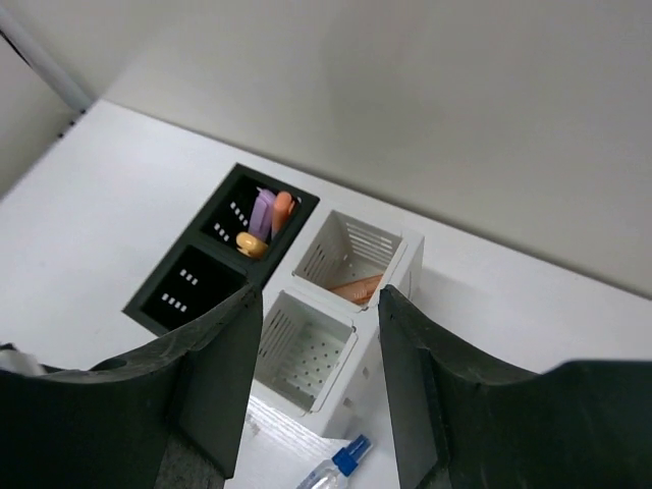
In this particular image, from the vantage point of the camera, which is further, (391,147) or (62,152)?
(62,152)

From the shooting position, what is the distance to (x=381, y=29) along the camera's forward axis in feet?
0.988

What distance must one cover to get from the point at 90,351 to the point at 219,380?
49.8 centimetres

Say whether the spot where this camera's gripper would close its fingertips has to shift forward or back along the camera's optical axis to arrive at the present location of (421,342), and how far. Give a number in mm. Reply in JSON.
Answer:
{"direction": "back", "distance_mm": 59}

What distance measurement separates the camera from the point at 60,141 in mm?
680

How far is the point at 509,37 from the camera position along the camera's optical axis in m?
0.257

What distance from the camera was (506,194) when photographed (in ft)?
1.310

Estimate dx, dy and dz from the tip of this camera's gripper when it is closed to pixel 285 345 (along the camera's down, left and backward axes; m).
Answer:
(0.091, 0.046, -0.273)

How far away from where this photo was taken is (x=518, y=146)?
336 mm

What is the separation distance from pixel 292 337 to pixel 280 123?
257 mm

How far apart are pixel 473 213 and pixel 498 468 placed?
0.438 m

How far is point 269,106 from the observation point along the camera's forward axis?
473 mm

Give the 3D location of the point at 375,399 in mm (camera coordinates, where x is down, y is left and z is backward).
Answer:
(169, -43, -425)

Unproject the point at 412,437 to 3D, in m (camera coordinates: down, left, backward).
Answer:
(0.042, -0.017, -0.085)

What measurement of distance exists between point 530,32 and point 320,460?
414mm

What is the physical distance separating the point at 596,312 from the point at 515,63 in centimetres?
30.2

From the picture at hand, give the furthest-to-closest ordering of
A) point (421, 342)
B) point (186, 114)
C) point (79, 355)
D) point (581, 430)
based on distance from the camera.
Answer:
point (186, 114) → point (79, 355) → point (421, 342) → point (581, 430)

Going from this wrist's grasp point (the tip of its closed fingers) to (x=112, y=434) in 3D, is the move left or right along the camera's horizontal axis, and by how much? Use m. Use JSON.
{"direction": "left", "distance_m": 0.025}

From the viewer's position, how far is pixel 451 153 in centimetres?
38.6

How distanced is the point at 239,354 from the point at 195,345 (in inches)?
1.18

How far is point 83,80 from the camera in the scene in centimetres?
68.1

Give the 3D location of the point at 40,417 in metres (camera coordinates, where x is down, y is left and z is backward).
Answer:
(0.019, 0.032, -0.043)

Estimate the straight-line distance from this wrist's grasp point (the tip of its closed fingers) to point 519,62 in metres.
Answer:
0.227

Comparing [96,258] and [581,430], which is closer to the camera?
[581,430]

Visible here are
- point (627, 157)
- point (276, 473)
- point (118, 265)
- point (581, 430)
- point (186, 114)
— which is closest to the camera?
point (581, 430)

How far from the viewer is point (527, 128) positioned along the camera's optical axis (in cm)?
31.5

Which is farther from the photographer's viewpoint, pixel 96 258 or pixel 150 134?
pixel 150 134
